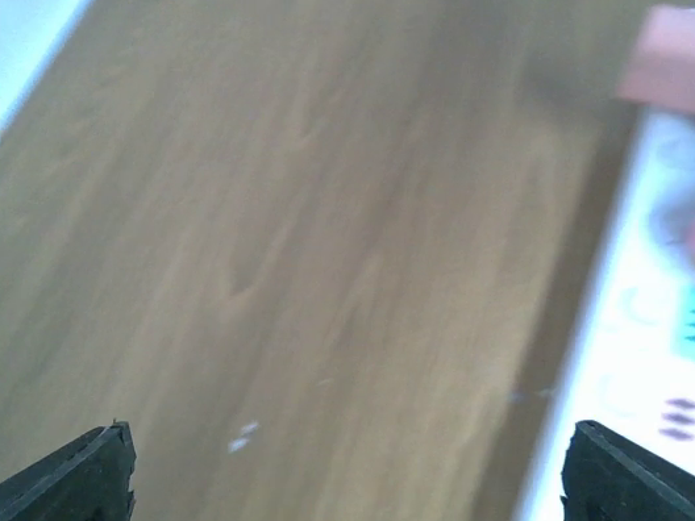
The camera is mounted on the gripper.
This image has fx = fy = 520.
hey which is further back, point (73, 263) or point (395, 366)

Point (73, 263).

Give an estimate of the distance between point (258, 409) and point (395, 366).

Approximately 73 mm.

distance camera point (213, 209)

Approximately 317 mm.

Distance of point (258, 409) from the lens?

Approximately 259 mm.

